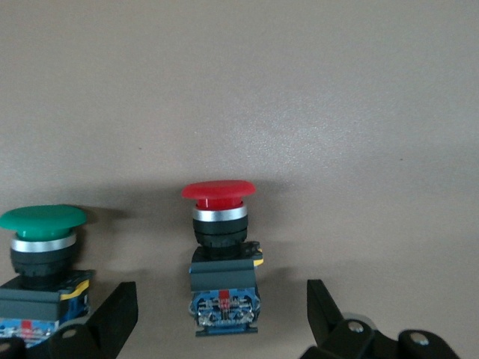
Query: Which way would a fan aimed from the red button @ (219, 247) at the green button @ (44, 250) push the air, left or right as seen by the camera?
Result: left
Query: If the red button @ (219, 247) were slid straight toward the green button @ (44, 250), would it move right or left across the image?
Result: left
